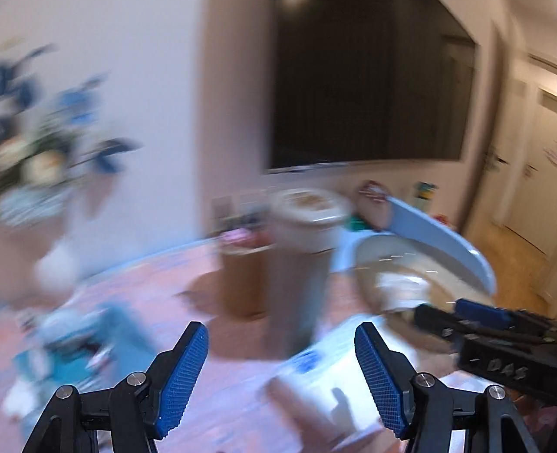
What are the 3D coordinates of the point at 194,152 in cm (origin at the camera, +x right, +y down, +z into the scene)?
(-14.8, -13.5, 44.9)

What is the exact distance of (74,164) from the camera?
0.302 m

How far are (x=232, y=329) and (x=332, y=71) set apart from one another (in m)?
0.453

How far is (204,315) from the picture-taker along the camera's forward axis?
13.82 inches

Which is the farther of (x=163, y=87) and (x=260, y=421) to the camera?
(x=163, y=87)

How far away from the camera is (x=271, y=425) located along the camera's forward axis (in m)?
0.222

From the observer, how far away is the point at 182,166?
1.470ft

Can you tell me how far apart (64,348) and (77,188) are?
25.8 centimetres

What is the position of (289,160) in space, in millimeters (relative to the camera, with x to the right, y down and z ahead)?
(19, -114, 453)

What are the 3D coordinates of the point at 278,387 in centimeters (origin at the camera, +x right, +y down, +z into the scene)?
(0.0, 18.1, 26.4)

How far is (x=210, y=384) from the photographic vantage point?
0.261 metres

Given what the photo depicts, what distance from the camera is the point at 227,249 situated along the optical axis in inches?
11.91

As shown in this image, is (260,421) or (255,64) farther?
(255,64)

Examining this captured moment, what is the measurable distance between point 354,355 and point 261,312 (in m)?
0.149

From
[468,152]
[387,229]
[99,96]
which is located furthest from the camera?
[468,152]

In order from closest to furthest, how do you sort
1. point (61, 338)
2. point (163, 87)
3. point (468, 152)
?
point (61, 338) → point (163, 87) → point (468, 152)

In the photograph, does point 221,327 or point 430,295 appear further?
point 430,295

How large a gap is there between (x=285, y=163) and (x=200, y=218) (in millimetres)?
202

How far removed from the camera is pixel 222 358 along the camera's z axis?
0.294 metres

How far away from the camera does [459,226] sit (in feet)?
5.623

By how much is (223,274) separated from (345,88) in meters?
0.395

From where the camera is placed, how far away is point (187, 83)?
38.1cm

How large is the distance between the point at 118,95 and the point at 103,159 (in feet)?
0.341
